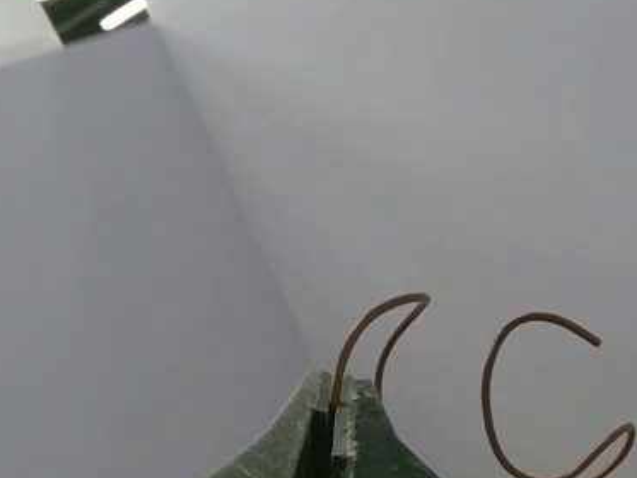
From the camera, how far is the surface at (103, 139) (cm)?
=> Roughly 95 centimeters.
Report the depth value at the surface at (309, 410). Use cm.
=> Roughly 12 centimeters.
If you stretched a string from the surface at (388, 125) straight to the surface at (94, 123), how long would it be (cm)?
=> Roughly 37 centimeters.
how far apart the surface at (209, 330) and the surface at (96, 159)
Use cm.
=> Roughly 26 centimeters.
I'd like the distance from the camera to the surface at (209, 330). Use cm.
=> Roughly 101 centimeters.
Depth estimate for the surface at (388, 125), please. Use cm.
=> Roughly 84 centimeters.
